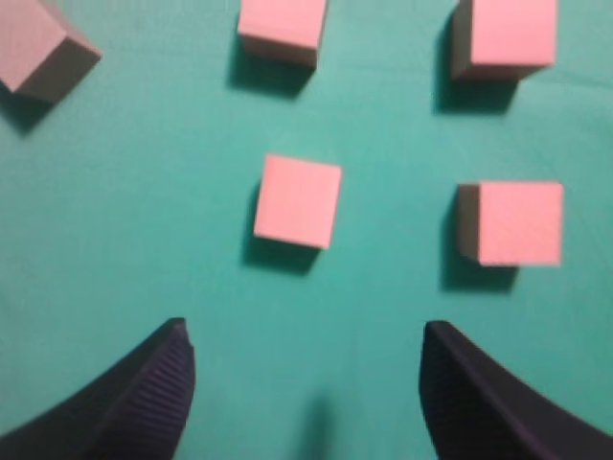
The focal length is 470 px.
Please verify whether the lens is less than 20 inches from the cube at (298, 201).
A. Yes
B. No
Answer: A.
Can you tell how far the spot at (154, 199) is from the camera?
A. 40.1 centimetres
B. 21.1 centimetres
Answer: B.
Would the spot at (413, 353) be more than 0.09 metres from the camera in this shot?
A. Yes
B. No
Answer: A.
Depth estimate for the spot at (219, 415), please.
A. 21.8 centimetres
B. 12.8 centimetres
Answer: A.
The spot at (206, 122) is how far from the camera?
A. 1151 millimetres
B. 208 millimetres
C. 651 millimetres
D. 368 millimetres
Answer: B.
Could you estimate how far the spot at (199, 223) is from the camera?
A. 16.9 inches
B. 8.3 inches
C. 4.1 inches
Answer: B.
